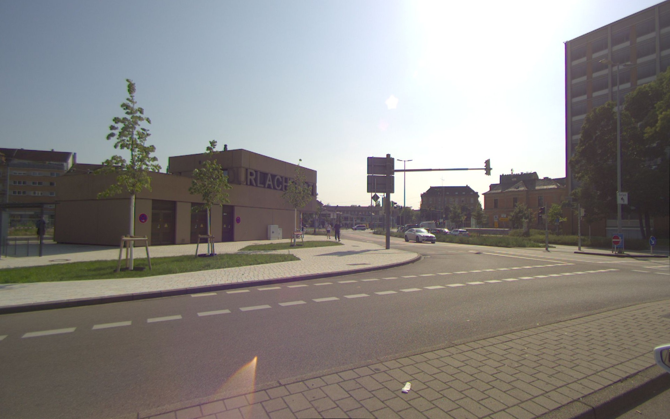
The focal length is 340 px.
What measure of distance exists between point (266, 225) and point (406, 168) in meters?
14.5

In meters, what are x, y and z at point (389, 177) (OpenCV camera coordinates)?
(3.58, -2.31, 23.81)

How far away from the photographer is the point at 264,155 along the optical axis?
3202 cm

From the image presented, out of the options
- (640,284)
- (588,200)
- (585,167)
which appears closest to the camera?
(640,284)

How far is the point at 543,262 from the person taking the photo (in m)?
13.3

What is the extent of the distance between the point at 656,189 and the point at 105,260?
1825 inches

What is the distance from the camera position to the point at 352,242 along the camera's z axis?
2598cm

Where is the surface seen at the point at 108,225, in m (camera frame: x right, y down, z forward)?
(-14.51, 0.81, 21.71)

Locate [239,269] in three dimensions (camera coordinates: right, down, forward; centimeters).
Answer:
(-301, 168, 1059)

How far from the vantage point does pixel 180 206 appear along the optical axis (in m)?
23.8

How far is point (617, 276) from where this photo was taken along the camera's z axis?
31.7 feet

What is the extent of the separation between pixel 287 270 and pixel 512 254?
12.0m

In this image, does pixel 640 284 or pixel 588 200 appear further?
pixel 588 200

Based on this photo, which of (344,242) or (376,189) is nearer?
(376,189)

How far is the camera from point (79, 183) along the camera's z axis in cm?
2328

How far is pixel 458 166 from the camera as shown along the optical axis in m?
24.8

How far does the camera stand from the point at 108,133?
35.0 feet

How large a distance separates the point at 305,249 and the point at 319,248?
97 centimetres

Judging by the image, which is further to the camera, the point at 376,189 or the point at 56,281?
the point at 376,189

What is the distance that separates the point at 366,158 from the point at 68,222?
20.9 m

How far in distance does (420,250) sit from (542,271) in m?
9.62

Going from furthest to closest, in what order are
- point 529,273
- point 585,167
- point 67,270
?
1. point 585,167
2. point 67,270
3. point 529,273

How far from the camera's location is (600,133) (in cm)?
3935
